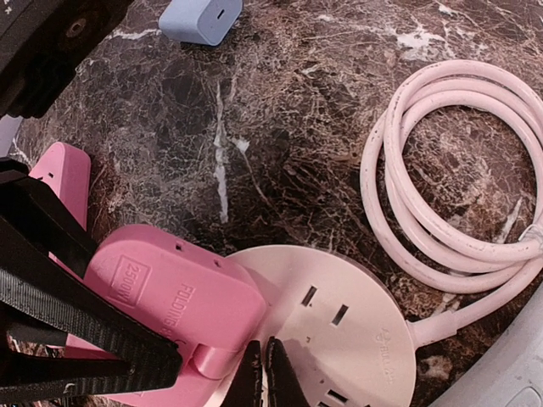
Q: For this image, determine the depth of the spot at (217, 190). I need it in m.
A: 0.151 m.
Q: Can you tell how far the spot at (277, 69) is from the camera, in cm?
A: 15.2 cm.
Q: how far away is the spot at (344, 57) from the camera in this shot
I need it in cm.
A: 13.8 cm.
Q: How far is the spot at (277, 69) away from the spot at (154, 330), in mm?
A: 141 mm.
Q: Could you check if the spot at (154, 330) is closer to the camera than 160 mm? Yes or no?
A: Yes.
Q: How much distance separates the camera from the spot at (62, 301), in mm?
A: 56 mm.
